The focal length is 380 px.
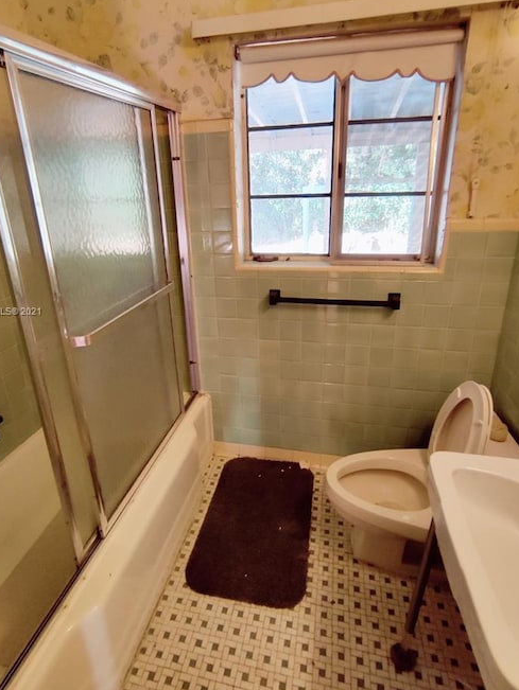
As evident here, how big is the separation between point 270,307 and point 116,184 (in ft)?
2.77

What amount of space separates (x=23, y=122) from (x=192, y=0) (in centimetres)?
98

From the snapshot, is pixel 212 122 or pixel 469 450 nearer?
pixel 469 450

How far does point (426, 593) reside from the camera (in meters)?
1.51

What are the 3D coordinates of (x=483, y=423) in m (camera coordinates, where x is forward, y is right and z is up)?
(1.24, 0.69, -0.23)

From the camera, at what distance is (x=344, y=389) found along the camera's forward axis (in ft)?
6.06

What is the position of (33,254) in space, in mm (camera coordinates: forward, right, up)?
(908, -570, 231)

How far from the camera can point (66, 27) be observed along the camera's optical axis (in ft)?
4.69

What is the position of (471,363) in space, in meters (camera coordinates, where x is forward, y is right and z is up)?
(1.67, 0.90, -0.06)

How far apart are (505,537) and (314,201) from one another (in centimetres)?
138

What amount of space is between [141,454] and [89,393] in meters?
0.47

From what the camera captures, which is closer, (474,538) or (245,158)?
(474,538)

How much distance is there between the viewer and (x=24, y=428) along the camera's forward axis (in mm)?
1703

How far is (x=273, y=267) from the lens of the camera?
1.68m

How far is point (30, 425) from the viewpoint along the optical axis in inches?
68.4

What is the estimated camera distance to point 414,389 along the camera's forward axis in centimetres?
177

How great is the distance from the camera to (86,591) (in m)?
1.12

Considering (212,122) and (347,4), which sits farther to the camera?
(212,122)

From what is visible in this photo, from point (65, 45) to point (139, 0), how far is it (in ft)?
1.24

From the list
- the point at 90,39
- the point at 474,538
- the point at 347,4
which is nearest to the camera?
the point at 474,538

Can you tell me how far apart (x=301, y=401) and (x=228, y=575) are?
31.2 inches

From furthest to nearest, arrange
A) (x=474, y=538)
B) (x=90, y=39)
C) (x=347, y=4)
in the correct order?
1. (x=90, y=39)
2. (x=347, y=4)
3. (x=474, y=538)

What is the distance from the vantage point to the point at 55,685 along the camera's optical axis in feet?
3.29
